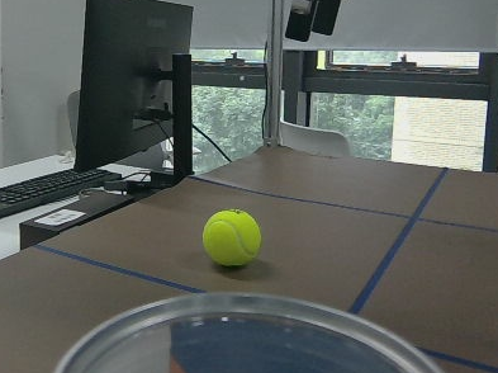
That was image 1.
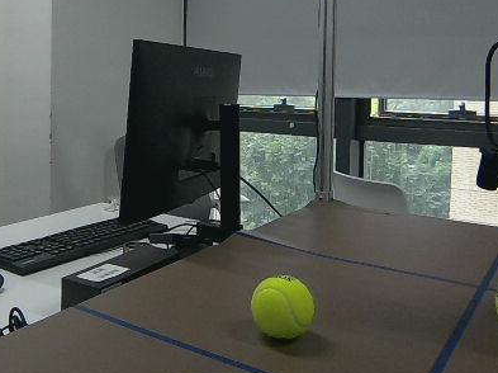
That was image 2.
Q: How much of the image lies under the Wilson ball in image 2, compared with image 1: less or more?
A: less
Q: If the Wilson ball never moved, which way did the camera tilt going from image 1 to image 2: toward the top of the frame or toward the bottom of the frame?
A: toward the top of the frame
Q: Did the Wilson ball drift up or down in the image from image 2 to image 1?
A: up
